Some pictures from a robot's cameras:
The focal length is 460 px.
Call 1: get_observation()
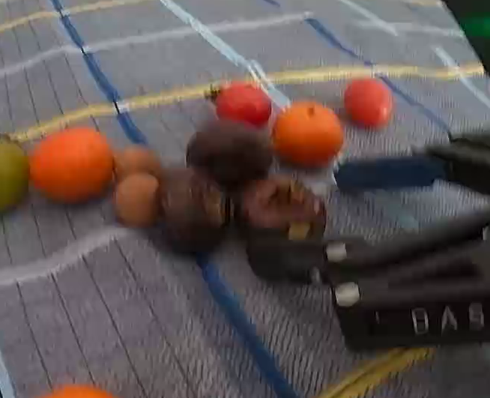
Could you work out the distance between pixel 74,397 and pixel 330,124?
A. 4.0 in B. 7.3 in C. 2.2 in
B
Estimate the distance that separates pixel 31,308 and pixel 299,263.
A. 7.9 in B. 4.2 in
B
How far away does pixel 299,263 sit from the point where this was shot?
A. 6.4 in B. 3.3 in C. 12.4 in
A
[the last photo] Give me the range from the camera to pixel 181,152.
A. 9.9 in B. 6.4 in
A
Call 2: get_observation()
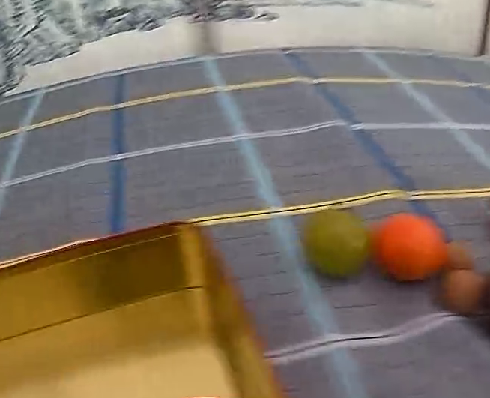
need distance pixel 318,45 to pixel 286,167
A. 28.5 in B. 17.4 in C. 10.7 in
B
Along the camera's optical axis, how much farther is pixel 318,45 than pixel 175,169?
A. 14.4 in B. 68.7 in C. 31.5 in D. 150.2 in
A
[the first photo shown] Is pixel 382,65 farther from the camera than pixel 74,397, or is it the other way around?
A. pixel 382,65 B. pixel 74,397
A
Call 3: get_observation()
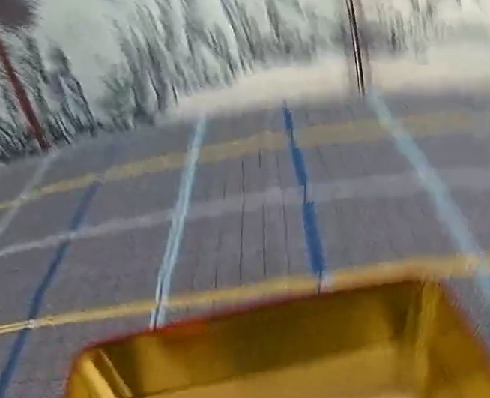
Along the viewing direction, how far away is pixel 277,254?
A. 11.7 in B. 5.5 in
A
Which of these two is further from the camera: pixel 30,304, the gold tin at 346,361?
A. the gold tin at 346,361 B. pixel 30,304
B
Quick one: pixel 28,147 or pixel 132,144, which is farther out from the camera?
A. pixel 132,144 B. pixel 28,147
B
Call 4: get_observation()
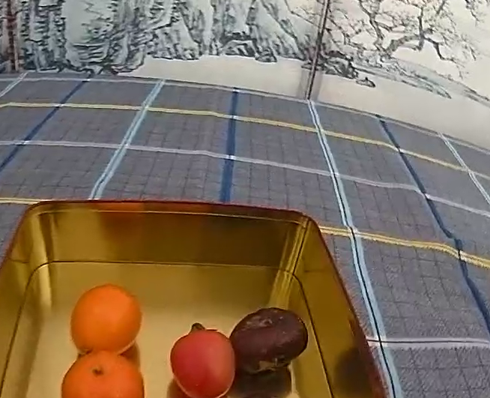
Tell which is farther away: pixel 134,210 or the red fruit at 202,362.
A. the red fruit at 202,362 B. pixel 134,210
B
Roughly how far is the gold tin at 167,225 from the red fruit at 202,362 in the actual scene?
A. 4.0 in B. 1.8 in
A
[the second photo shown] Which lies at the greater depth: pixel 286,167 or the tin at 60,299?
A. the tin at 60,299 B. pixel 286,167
B
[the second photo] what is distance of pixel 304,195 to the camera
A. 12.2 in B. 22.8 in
A
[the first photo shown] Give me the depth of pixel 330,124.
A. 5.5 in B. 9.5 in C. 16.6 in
B
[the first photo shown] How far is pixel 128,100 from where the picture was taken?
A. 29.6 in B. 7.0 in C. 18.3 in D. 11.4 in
D
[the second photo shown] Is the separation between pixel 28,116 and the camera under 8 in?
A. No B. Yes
A
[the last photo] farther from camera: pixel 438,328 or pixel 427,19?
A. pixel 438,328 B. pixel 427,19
B
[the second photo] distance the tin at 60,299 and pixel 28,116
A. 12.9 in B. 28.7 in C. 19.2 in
A
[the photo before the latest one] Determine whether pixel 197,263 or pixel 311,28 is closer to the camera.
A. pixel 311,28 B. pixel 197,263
B
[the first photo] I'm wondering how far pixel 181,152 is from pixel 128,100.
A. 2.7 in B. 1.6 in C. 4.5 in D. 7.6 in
A
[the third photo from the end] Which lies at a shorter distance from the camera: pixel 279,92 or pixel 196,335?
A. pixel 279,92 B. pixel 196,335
B
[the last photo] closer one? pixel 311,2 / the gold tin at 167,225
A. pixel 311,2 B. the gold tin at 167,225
B
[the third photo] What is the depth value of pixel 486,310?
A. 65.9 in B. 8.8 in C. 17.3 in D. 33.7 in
B
